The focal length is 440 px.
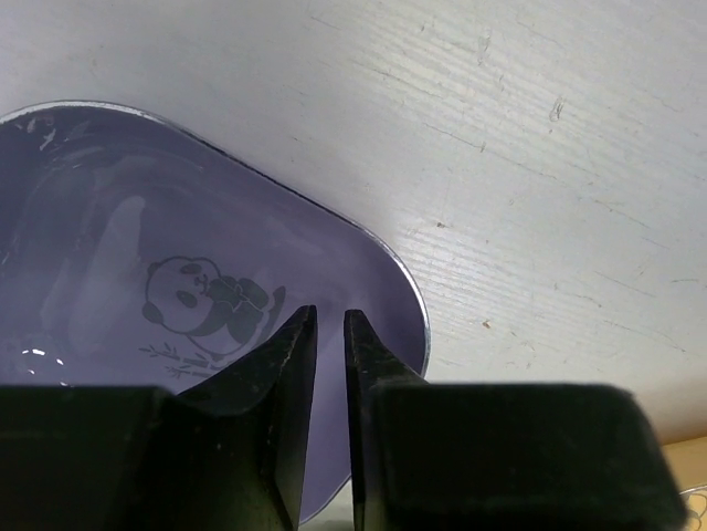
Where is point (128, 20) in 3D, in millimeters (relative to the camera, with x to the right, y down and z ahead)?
(-64, -74, 127)

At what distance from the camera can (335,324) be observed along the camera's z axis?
0.167 metres

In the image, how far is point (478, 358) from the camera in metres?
0.180

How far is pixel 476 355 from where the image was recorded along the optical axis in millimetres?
179

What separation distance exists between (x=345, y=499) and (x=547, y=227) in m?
0.156

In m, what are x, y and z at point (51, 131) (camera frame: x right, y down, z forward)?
(-0.088, -0.041, 0.128)

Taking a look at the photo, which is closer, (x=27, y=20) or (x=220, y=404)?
(x=220, y=404)

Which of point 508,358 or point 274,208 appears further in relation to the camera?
point 508,358

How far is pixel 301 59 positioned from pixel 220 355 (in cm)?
11.2

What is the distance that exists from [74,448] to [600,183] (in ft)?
0.550

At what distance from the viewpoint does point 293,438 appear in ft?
0.326

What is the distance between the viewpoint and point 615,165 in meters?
0.148

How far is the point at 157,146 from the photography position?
13.6 centimetres

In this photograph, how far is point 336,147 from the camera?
14.3 cm

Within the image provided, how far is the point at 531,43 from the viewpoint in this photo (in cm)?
13.2

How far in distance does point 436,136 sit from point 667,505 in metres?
0.128

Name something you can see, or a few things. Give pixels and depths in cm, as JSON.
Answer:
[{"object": "lavender plate", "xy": [109, 256], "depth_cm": 15.2}]

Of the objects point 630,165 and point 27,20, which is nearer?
point 27,20
